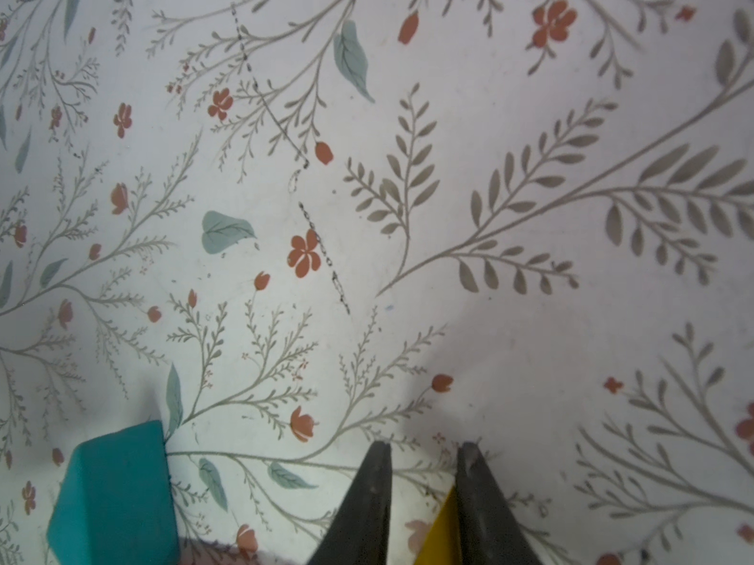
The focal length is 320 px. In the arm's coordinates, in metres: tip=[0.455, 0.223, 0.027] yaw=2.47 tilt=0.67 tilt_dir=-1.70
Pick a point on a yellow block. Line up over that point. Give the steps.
Yellow block: at (439, 555)
Going straight down, the gripper lands at: (436, 452)
Gap right in the picture ≈ 0.008 m
Gap up in the picture ≈ -0.014 m
Picture right, in the arm's axes = (cos(yaw), sin(yaw)) = (cos(2.47), sin(2.47)) = (-0.783, 0.622)
Picture up, in the arm's axes = (-sin(yaw), cos(yaw)) = (-0.622, -0.783)
Move = gap right * picture right + gap up * picture up = 0.008 * (-0.783, 0.622) + (-0.014) * (-0.622, -0.783) = (0.002, 0.016) m
Target = tip + move = (0.455, 0.223) + (0.002, 0.016) = (0.457, 0.239) m
Length of the move = sqrt(0.002^2 + 0.016^2) = 0.016 m
Lined up to begin with (within 0.02 m)? 0.016 < 0.02, so yes
